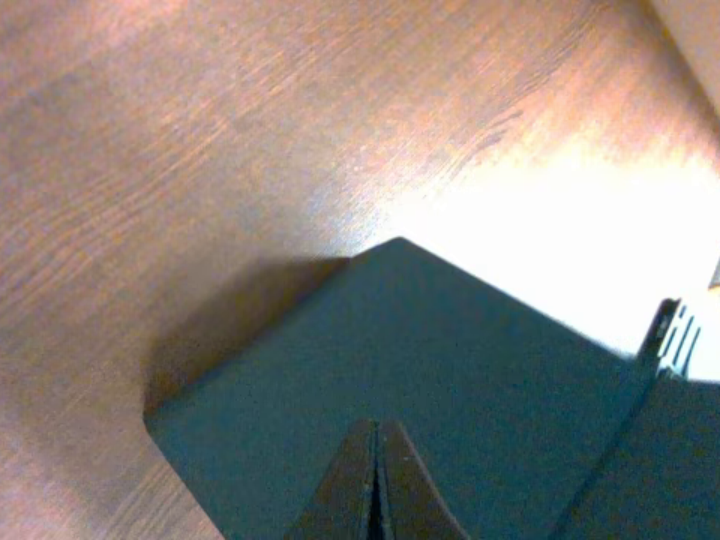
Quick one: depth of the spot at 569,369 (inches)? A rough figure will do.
approximately 10 in
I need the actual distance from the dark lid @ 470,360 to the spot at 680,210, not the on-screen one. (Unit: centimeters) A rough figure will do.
approximately 58 cm
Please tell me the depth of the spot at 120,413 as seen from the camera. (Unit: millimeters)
approximately 327 mm
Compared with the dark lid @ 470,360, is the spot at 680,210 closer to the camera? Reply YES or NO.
NO
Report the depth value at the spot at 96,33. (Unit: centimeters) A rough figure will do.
approximately 35 cm
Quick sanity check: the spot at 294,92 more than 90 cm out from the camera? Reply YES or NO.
NO
